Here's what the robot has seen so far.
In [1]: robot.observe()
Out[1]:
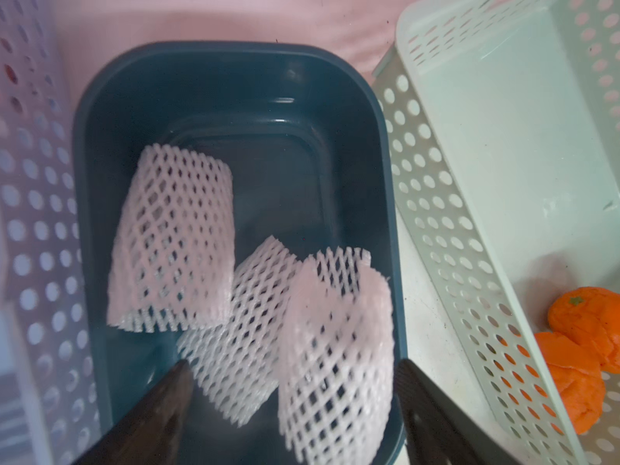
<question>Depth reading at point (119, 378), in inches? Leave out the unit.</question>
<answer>5.0</answer>
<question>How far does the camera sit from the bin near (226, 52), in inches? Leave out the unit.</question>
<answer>5.2</answer>
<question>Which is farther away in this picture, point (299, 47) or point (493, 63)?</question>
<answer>point (493, 63)</answer>
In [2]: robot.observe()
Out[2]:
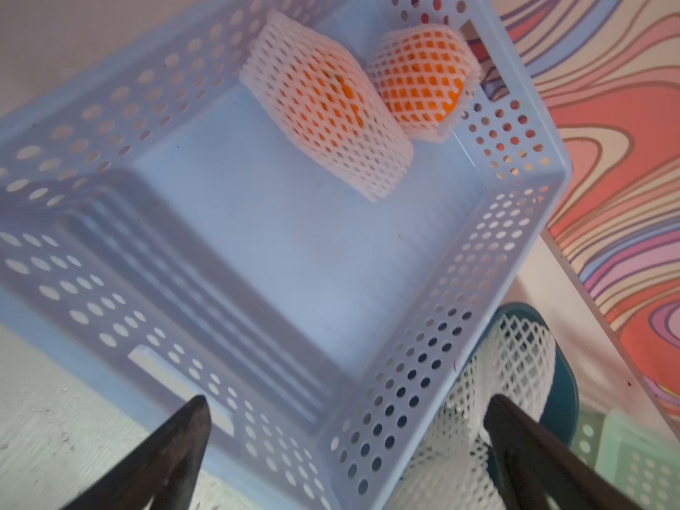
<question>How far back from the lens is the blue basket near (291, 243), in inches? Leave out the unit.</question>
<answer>9.3</answer>
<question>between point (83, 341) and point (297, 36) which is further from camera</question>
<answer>point (297, 36)</answer>
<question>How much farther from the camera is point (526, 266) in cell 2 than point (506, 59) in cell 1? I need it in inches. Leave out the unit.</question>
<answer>3.9</answer>
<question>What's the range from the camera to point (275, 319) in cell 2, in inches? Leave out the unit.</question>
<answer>9.0</answer>
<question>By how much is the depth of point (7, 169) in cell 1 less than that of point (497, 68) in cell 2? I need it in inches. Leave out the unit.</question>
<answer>5.5</answer>
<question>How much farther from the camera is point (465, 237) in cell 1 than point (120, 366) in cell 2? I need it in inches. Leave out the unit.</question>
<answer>1.7</answer>
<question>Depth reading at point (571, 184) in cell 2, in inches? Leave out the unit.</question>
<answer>13.3</answer>
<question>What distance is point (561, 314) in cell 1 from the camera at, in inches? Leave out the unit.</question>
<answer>9.9</answer>
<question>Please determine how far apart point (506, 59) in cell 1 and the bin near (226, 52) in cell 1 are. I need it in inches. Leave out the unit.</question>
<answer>10.6</answer>
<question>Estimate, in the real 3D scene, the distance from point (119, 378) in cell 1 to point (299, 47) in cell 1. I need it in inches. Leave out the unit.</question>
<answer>7.4</answer>
